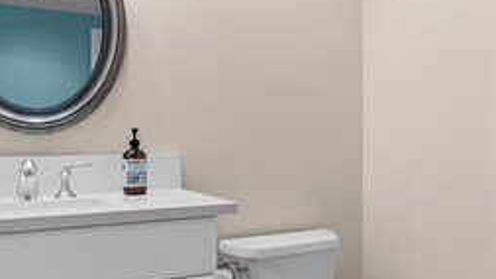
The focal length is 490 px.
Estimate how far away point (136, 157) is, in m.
1.580
